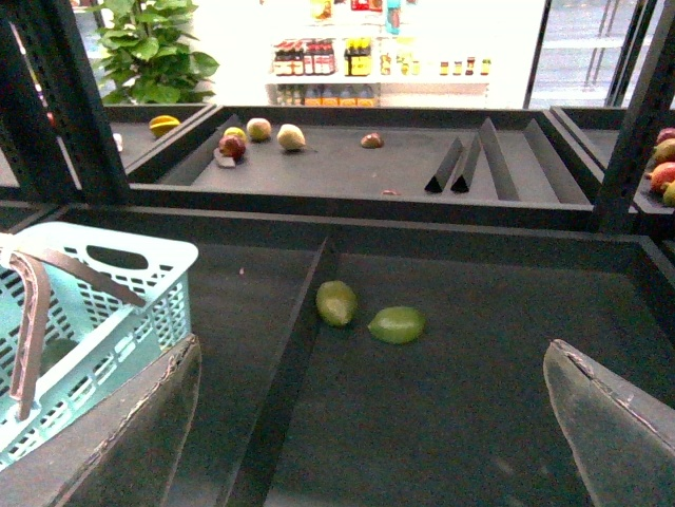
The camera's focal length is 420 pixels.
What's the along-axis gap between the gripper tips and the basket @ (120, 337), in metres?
0.264 m
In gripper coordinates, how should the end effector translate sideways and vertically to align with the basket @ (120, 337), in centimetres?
24.0 cm to the left / 22.5 cm down
